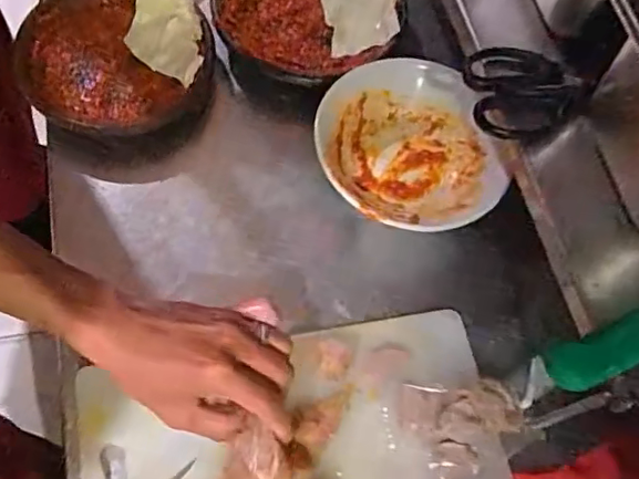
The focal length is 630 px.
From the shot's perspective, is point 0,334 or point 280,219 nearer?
point 280,219

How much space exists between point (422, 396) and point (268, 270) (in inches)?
6.02

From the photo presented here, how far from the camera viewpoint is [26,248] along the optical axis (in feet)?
1.236

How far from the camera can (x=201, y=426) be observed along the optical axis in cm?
40.2

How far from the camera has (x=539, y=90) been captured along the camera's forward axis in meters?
0.457

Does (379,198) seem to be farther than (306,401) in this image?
Yes

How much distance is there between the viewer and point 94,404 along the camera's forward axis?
1.442 ft

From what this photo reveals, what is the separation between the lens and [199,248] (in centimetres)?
51.3

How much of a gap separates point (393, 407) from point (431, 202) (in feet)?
0.569

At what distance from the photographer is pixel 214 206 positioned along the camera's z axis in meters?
0.524

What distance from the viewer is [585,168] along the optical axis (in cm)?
52.2

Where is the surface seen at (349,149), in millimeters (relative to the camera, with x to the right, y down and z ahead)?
(25, -77, 548)

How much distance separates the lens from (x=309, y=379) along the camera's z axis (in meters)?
0.464

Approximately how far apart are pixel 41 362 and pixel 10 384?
0.075 metres

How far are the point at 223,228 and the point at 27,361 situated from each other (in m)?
0.967

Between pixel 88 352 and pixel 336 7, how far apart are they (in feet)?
1.357

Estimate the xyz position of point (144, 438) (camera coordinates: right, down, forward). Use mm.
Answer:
(-125, 142, 440)

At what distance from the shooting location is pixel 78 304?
1.244 ft

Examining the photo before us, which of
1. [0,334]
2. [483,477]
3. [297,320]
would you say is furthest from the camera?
[0,334]

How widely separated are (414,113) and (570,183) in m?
0.142

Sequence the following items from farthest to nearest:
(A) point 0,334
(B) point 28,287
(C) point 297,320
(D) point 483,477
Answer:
1. (A) point 0,334
2. (C) point 297,320
3. (D) point 483,477
4. (B) point 28,287

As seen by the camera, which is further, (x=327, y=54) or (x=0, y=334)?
(x=0, y=334)

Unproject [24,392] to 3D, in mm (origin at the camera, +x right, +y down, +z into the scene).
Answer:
(-613, 318, 1261)
